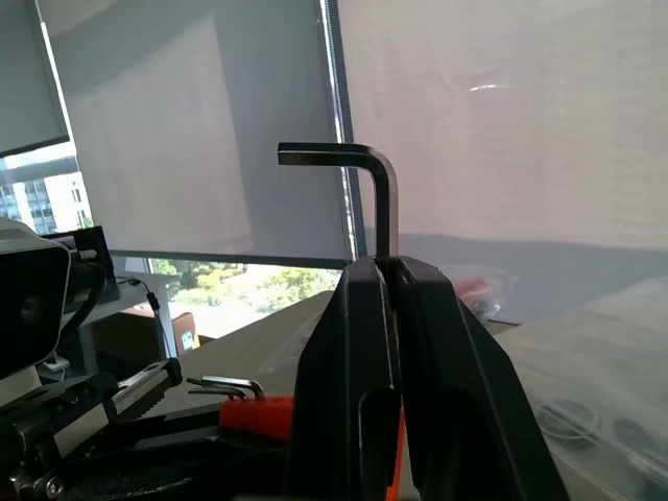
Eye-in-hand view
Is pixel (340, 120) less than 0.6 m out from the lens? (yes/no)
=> no
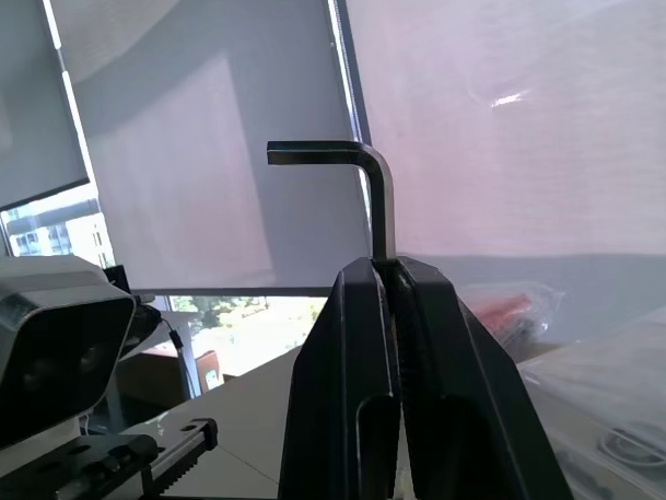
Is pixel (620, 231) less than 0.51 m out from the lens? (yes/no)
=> no
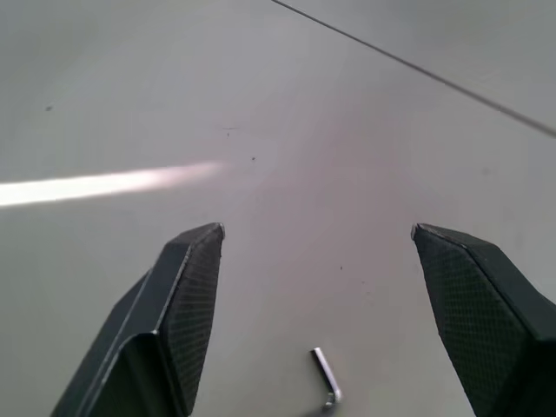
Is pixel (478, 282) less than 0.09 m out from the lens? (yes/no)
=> yes
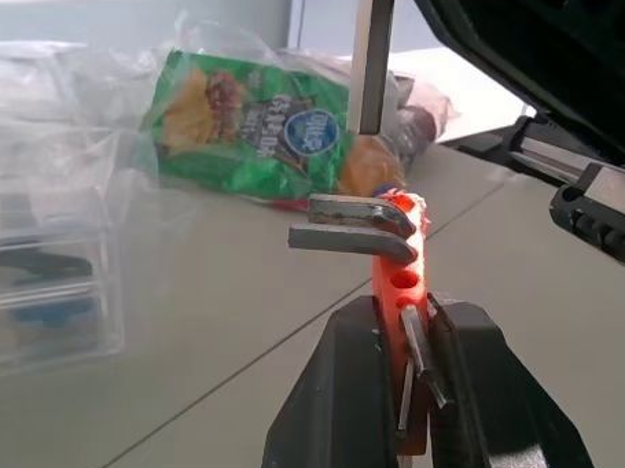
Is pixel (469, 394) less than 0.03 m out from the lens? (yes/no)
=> no
